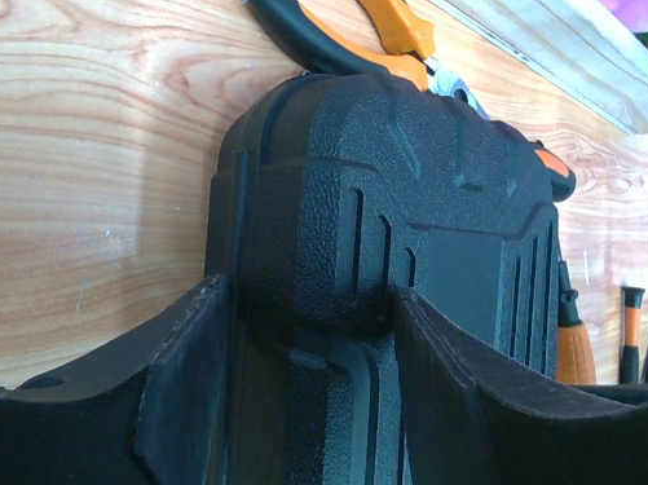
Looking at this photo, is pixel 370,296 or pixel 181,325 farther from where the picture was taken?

Pixel 370,296

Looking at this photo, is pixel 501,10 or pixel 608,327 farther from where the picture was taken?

Pixel 608,327

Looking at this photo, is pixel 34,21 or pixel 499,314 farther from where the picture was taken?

Pixel 499,314

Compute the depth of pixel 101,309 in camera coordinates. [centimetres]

15.9 cm

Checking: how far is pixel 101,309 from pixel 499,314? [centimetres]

13.8 cm

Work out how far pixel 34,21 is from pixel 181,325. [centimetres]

10.7 cm

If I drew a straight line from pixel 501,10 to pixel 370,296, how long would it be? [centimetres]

19.9 cm

